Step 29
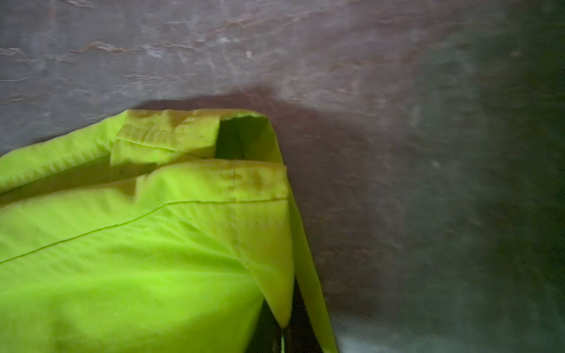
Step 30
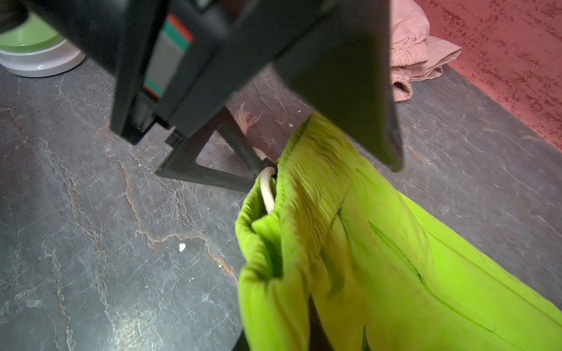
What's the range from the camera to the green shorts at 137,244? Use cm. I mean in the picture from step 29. 9.6 cm
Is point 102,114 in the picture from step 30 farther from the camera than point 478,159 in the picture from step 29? Yes
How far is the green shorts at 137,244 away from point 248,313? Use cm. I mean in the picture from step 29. 6.3 cm
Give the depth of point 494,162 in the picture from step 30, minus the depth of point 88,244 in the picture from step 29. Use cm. 18.8 cm
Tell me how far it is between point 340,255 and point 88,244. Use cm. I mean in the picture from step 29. 12.6 cm
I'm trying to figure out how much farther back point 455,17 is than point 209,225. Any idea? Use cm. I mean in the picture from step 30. 21.4 cm
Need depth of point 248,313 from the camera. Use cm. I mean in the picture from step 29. 10.1 cm
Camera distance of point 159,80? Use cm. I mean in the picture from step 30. 5.2 cm
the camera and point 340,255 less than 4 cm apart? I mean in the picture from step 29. No
